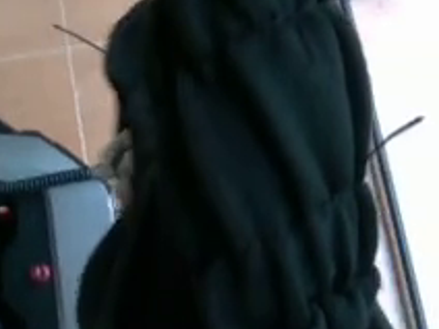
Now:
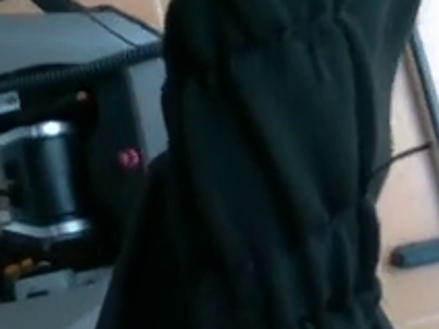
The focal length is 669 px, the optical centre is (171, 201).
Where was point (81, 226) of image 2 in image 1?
out of view
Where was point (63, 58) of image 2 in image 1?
out of view
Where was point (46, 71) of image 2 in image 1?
out of view
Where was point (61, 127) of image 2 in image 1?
out of view
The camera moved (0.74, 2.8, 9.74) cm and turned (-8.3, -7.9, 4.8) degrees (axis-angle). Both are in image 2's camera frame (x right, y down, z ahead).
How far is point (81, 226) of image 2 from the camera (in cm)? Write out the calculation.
In image 1: out of view, so can't triangulate
Depth by eye ≈ 96.1 cm
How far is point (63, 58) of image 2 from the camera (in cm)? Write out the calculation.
In image 1: out of view, so can't triangulate
Depth by eye ≈ 92.9 cm
